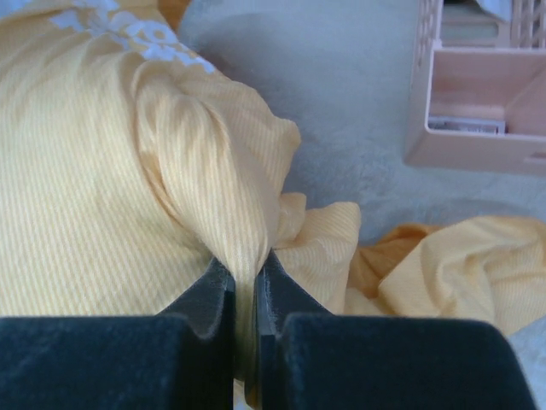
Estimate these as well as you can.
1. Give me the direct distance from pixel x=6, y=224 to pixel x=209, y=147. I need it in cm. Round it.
10 cm
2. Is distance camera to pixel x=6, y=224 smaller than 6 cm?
no
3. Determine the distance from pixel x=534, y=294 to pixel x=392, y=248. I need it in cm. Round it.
10 cm
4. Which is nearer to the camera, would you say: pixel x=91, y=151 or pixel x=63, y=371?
pixel x=63, y=371
